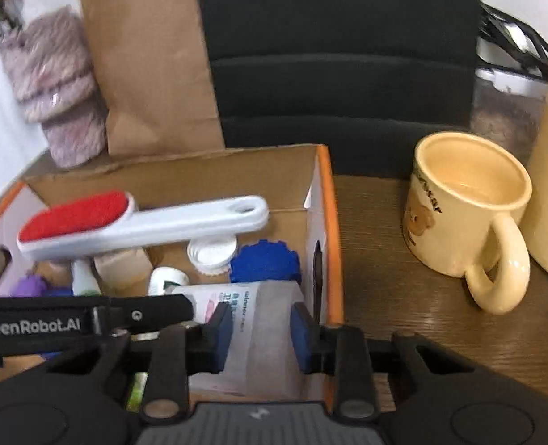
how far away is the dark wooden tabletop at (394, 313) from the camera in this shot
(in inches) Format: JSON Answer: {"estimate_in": 8.6}
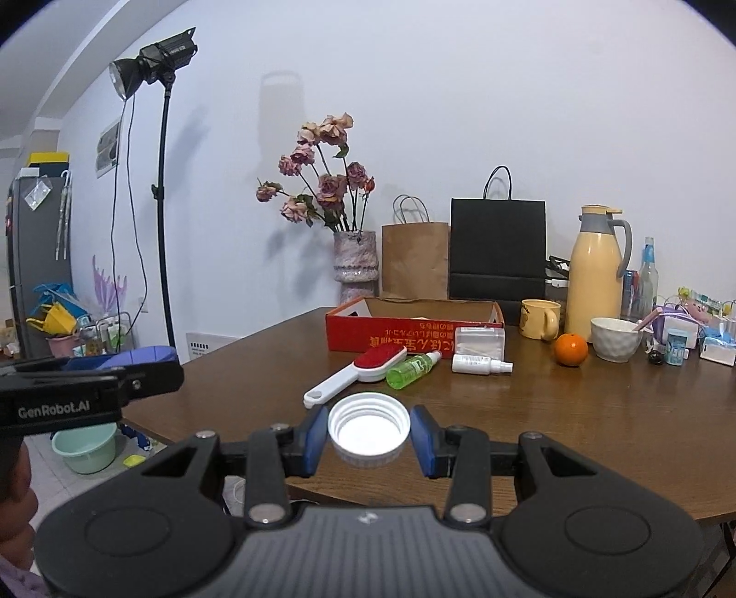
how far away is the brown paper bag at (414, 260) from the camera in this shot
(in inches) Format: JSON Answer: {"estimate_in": 36.9}
